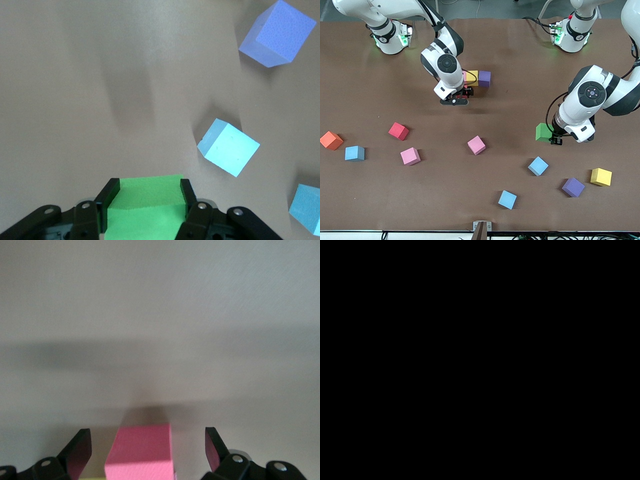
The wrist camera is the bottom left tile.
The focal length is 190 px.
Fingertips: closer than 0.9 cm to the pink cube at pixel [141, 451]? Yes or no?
No.
